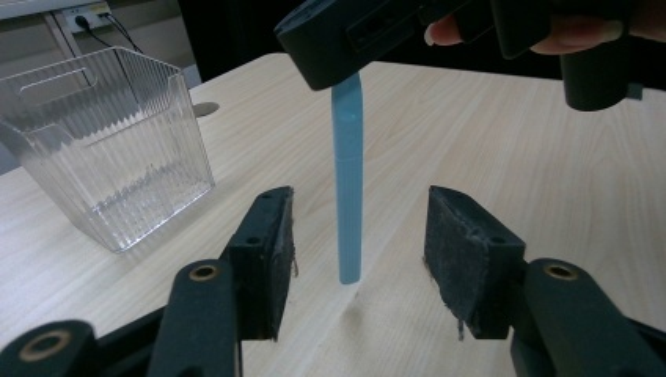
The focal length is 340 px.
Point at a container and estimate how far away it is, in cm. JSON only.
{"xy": [137, 184], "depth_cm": 24.1}
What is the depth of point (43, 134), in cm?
18.6
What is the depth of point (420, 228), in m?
0.245
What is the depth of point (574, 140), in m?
0.325
